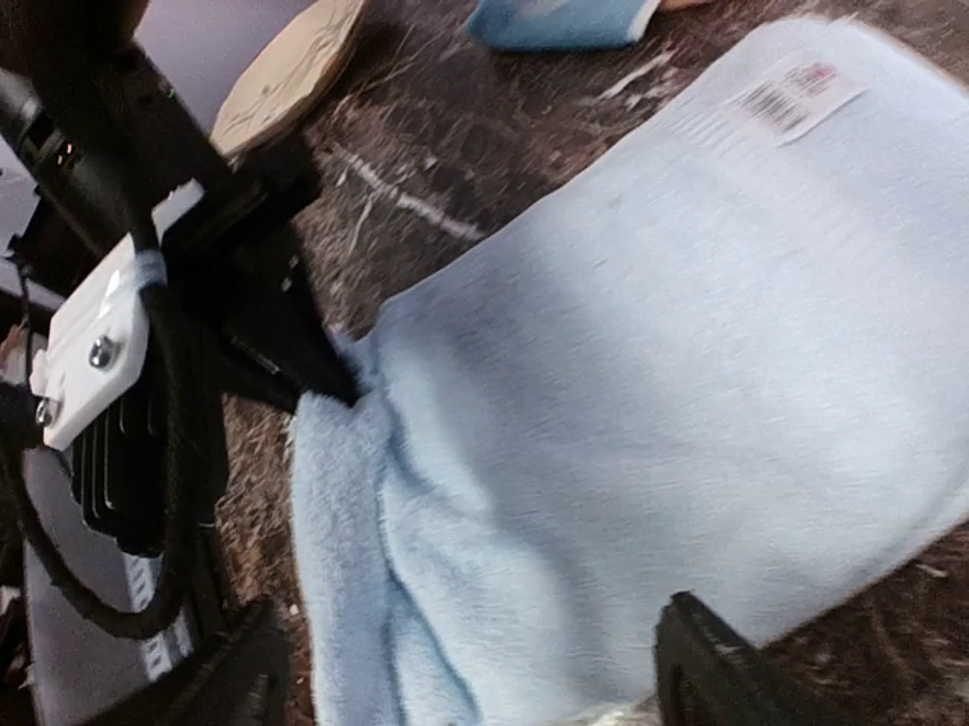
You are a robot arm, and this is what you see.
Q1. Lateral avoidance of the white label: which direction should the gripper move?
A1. left

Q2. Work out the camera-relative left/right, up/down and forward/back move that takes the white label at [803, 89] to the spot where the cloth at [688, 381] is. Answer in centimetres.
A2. 6.0 centimeters to the left, 10.9 centimeters down, 0.2 centimeters back

